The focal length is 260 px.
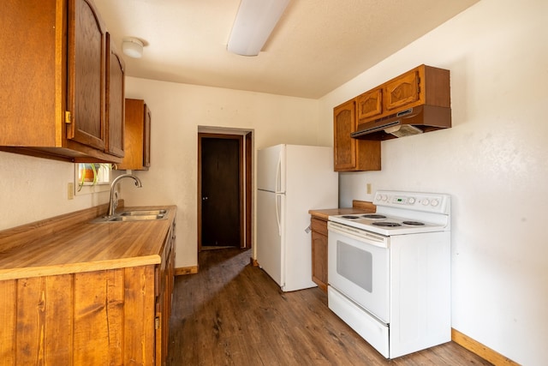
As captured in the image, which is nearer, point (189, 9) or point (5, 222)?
point (5, 222)

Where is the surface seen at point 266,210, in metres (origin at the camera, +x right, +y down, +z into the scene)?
(-0.09, 0.35, 3.36)

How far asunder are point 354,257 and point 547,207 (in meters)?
1.21

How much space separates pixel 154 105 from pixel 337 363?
10.8 feet

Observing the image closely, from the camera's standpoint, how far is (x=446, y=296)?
1983mm

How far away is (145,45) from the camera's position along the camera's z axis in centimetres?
244

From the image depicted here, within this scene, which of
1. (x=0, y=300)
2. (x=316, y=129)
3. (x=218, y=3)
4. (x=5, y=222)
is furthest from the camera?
(x=316, y=129)

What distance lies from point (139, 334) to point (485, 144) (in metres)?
2.34

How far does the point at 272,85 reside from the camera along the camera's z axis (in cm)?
344

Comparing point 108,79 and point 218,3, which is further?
point 218,3

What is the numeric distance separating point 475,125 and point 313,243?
1821 millimetres

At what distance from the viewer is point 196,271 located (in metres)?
3.45

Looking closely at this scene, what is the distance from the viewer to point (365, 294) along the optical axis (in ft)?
6.57

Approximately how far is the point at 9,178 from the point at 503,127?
283 centimetres

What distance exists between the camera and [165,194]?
131 inches

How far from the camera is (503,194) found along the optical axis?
67.2 inches

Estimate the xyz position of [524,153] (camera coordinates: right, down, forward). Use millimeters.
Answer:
(1543, -179, 1613)

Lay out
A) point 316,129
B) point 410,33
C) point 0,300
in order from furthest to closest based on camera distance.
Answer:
point 316,129
point 410,33
point 0,300

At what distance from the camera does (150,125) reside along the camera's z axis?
323 centimetres

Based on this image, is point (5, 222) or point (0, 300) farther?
point (5, 222)

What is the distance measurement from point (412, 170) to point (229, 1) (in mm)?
2033

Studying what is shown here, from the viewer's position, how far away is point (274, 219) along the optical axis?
3117 millimetres

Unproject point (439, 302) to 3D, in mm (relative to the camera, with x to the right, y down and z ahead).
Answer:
(1235, 887, 1953)
